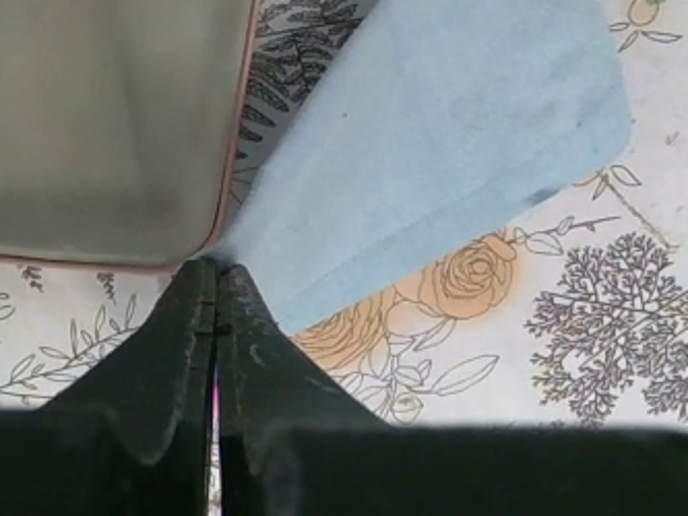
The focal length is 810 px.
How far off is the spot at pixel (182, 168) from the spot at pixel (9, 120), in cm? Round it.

Just about 4 centimetres.

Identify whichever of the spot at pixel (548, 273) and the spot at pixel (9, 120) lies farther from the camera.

It would be the spot at pixel (548, 273).

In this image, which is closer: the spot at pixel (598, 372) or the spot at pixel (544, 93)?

The spot at pixel (544, 93) is nearer the lens.

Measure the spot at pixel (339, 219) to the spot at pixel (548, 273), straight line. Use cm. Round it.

Best guess: 7 centimetres.

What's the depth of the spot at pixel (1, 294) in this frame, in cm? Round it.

Maybe 19 centimetres.

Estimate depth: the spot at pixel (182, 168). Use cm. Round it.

I'd estimate 19 centimetres.

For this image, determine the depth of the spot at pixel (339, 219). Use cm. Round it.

Somewhere near 20 centimetres.

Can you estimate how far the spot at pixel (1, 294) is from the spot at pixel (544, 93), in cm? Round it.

Estimated: 15 centimetres.

